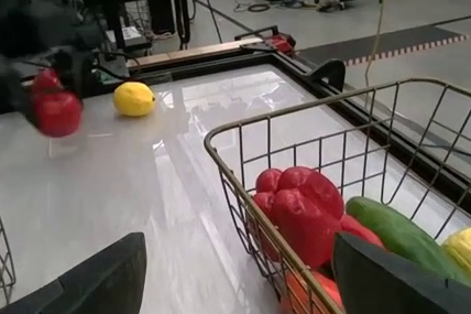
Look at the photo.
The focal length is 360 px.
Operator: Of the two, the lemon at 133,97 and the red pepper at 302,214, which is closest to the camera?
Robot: the red pepper
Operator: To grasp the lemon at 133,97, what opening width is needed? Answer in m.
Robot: 0.063 m
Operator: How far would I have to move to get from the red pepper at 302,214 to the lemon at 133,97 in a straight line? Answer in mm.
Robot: 382 mm
